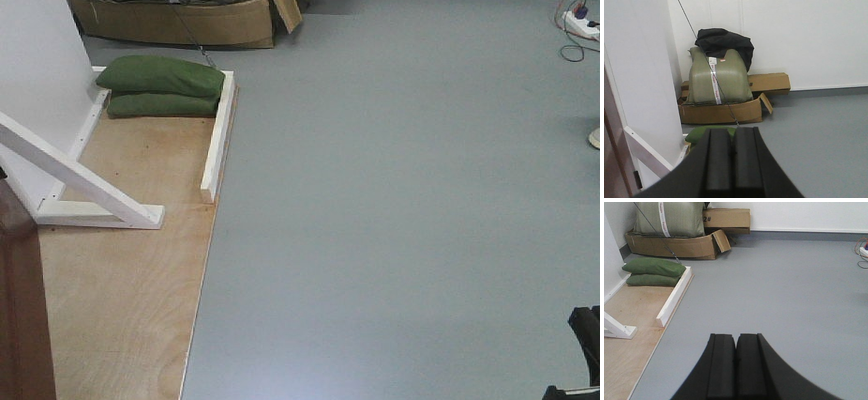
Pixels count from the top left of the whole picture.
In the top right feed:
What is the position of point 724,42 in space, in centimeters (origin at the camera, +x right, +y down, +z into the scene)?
(-6.6, -46.4, 201.4)

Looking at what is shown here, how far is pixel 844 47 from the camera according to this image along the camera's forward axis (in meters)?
2.239

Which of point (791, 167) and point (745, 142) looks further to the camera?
point (791, 167)

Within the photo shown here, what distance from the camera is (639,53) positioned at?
3.457ft

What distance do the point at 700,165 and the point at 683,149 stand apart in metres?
1.651

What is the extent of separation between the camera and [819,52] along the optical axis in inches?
89.48

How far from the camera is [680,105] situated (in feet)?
6.287

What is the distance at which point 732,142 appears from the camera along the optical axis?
10.3cm

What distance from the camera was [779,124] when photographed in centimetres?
193.9

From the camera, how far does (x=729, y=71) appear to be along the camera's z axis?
1.901 m

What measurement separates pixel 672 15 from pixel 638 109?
1546 millimetres

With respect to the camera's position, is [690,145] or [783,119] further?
[783,119]

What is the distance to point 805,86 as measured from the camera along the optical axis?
2427mm

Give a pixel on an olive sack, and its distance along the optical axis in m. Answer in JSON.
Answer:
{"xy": [719, 78], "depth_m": 1.882}

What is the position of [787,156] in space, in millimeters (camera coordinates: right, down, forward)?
(416, 484, 1501)

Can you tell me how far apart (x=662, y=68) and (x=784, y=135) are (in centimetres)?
113.0

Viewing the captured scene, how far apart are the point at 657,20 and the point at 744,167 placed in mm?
1356

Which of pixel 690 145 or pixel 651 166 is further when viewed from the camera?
pixel 690 145
